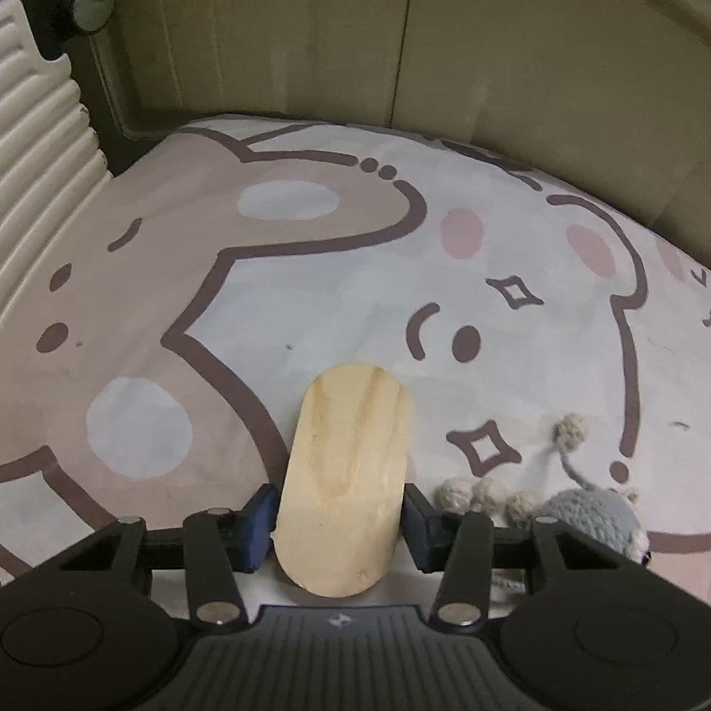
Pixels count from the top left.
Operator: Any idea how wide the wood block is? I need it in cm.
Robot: 3.8 centimeters
